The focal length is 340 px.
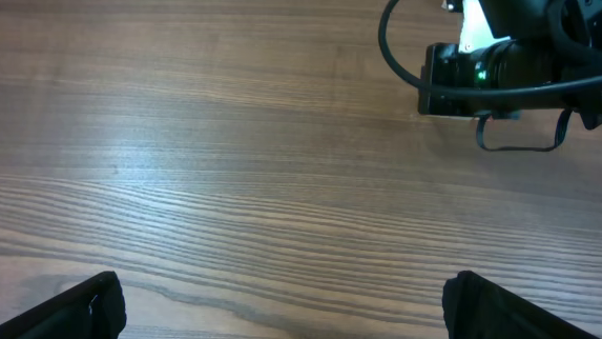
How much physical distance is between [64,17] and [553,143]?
67.5 cm

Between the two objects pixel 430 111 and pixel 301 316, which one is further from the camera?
pixel 301 316

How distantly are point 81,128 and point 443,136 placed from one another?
457 mm

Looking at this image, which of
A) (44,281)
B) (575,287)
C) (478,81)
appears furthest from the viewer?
(575,287)

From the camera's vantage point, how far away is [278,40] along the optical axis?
1.521 ft

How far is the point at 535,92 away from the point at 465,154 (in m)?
0.209

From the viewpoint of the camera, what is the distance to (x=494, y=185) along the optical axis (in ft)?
1.394

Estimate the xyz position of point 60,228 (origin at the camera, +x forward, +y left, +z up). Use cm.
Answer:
(38.2, 27.9, -6.9)

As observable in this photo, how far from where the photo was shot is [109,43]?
1.472 ft

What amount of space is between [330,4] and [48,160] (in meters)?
0.422

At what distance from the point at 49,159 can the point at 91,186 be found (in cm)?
6.6

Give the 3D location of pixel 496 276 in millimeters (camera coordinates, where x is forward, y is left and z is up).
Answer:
(396, -224, -122)

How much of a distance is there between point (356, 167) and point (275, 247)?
0.449 ft

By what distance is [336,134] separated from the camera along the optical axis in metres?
0.431

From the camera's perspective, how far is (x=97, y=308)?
0.267ft

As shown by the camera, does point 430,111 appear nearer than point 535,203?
Yes

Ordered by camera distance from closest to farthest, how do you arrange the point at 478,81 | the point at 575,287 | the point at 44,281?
1. the point at 478,81
2. the point at 44,281
3. the point at 575,287

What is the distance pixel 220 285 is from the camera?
0.376 m

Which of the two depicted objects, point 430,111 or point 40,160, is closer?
point 430,111

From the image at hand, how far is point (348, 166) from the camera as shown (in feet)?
1.379

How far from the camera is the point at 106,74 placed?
0.436 metres

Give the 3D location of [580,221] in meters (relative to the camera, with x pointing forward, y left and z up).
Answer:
(0.419, -0.337, -0.063)

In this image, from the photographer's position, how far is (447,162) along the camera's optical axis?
42.9cm
